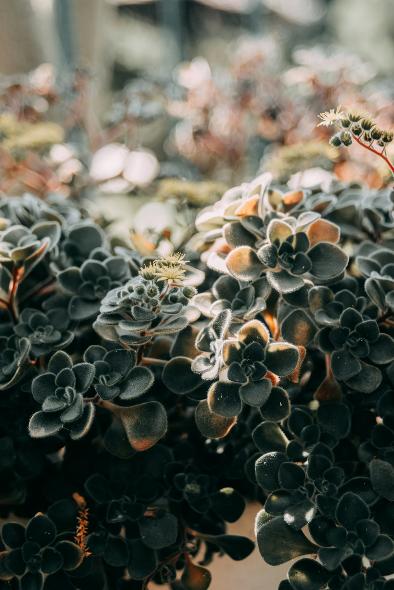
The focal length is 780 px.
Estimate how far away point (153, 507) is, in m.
0.414
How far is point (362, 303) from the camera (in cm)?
41.1
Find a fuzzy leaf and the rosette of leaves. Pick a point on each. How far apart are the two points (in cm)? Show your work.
Fuzzy leaf: at (281, 541), depth ≈ 37.3 cm
Rosette of leaves: at (293, 255), depth ≈ 40.2 cm
Difference across the image ≈ 14.0 cm
Depth difference = 40.2 − 37.3 = 2.9 cm
Straight-line distance = √(difference across the image² + depth difference²) = √(14.0² + 2.9²) = 14.3 cm
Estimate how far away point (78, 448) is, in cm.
42.8
